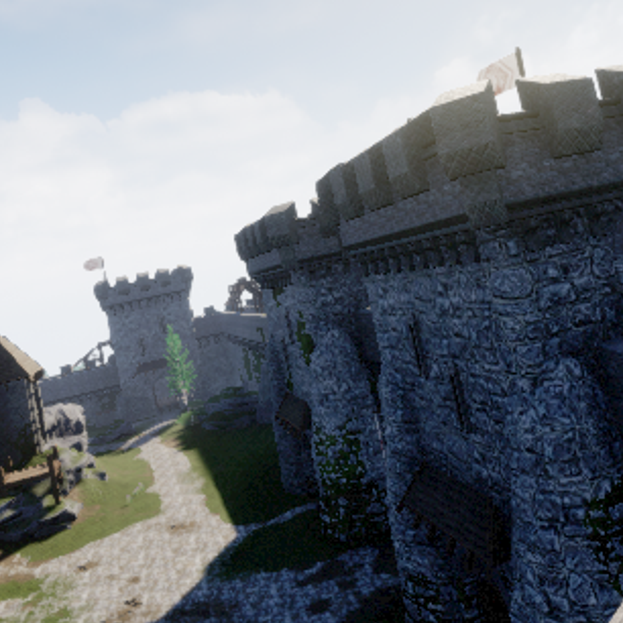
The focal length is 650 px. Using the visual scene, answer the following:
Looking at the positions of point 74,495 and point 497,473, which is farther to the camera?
point 74,495

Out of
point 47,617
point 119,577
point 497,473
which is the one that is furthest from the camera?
point 119,577

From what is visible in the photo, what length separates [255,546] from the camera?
3635 cm

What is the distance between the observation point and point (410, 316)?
21.6 meters

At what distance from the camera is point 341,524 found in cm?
3486

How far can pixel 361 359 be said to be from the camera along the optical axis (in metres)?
36.1

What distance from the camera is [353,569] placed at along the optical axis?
31751 millimetres

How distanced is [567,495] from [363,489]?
1971cm

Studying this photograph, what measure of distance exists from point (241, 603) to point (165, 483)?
2167 cm

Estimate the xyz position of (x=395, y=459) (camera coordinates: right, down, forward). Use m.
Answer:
(3.09, 5.17, 24.56)

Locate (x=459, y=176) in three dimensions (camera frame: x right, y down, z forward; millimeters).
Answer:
(3591, -3327, 15423)

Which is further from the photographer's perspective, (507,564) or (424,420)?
(424,420)

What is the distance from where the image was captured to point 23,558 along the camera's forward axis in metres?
40.4

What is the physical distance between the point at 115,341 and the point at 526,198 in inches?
2855

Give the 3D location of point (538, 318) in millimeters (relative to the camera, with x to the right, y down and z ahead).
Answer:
(5619, 94, 16187)

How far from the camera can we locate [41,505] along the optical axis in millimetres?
43865

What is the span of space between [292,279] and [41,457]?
25.2 metres

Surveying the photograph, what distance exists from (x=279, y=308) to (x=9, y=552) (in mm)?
21148

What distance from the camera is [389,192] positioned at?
19714mm

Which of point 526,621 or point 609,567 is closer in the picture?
point 609,567

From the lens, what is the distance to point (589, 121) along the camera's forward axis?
15406mm

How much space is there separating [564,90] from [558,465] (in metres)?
8.93

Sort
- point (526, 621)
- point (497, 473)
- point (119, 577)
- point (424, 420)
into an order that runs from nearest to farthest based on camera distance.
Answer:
point (526, 621) → point (497, 473) → point (424, 420) → point (119, 577)
